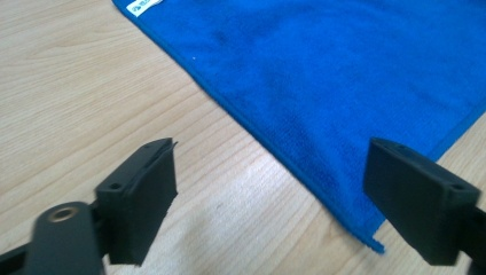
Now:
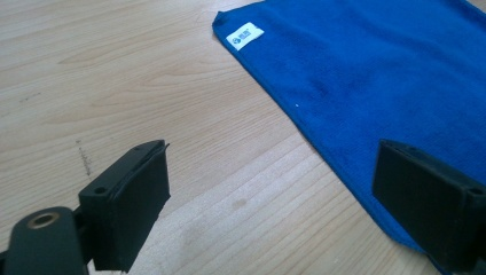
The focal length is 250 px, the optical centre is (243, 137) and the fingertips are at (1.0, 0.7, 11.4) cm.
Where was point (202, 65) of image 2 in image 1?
[97, 34]
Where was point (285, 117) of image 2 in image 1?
[181, 71]
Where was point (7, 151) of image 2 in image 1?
out of view
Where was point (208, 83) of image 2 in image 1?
[99, 49]
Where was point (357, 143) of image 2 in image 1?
[257, 84]
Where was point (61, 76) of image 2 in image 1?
out of view
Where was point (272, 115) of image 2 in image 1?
[165, 70]
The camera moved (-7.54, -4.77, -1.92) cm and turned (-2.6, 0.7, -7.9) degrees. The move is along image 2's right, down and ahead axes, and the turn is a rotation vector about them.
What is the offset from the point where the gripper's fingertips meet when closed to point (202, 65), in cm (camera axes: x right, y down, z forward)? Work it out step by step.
In image 1: (97, 34)
Lens distortion: small
With the camera's turn undone = (97, 34) rotated by (2.6, -0.7, 7.9) degrees = (106, 0)
Disparity in x = 106 - 202 = -96 px
Pixels from centre = 106 - 243 = -137 px
Depth = (focal length · move right - pixels from centre · move ahead) / disparity = (250 · (-7.54) - (-137) · (-1.92)) / (-96) = (-1885 - 263.04) / (-96) = -2148.04 / (-96) = 22.4 cm
Right of the camera = (x - centre x) · depth / focal length = (202 - 243) · 22.4 / 250 = -3.7 cm
Down from the camera = (y - centre y) · depth / focal length = (65 - 137) · 22.4 / 250 = -6.5 cm
From the fingertips = (right, down, depth) - fingertips = (-3.7, -6.5, 22.4) - (1.0, 0.7, 11.4) = (-4.7, -7.2, 11.0) cm
Between the fingers? no
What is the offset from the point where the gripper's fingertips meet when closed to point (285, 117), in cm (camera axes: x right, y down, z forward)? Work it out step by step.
In image 1: (181, 71)
Lens distortion: small
With the camera's turn undone = (181, 71) rotated by (2.6, -0.7, 7.9) degrees = (187, 50)
Disparity in x = 187 - 285 = -98 px
Pixels from centre = 187 - 243 = -56 px
Depth = (focal length · move right - pixels from centre · move ahead) / disparity = (250 · (-7.54) - (-56) · (-1.92)) / (-98) = (-1885 - 107.52) / (-98) = -1992.52 / (-98) = 20.3 cm
Right of the camera = (x - centre x) · depth / focal length = (285 - 243) · 20.3 / 250 = 3.4 cm
Down from the camera = (y - centre y) · depth / focal length = (117 - 137) · 20.3 / 250 = -1.6 cm
From the fingertips = (right, down, depth) - fingertips = (3.4, -1.6, 20.3) - (1.0, 0.7, 11.4) = (2.4, -2.3, 8.9) cm
Between the fingers? no
